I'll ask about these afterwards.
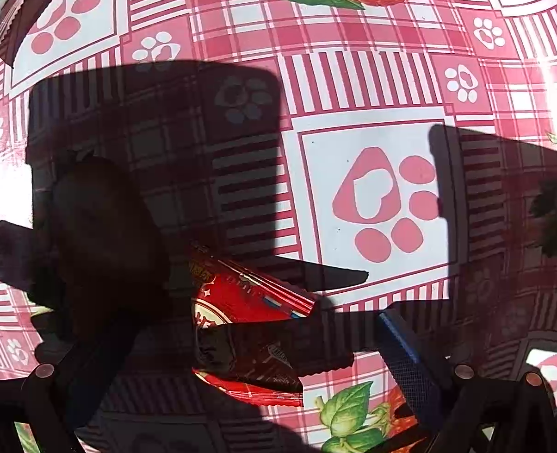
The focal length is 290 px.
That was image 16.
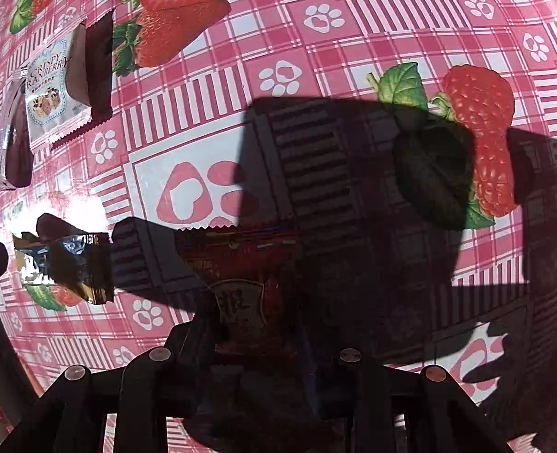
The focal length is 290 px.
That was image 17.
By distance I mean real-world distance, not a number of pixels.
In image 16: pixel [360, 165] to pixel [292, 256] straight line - 4.1 centimetres.
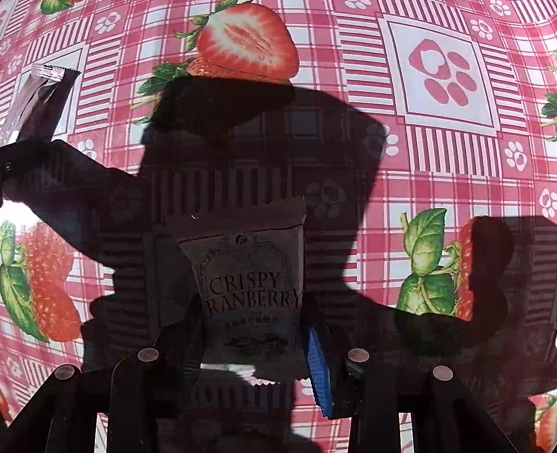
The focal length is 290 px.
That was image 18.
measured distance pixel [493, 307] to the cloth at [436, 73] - 16.0 centimetres.
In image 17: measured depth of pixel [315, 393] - 6.4 centimetres.
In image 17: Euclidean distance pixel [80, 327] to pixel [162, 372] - 13.7 centimetres.
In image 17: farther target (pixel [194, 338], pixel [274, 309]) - Pixel [274, 309].
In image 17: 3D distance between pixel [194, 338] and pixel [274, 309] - 3.2 centimetres.
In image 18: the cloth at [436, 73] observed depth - 14.8 centimetres.
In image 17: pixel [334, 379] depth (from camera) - 6.6 centimetres.
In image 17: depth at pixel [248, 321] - 10.2 centimetres.
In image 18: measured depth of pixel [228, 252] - 10.1 centimetres.
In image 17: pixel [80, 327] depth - 15.0 centimetres.
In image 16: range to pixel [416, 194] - 10.2 centimetres.
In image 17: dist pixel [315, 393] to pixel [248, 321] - 4.4 centimetres.
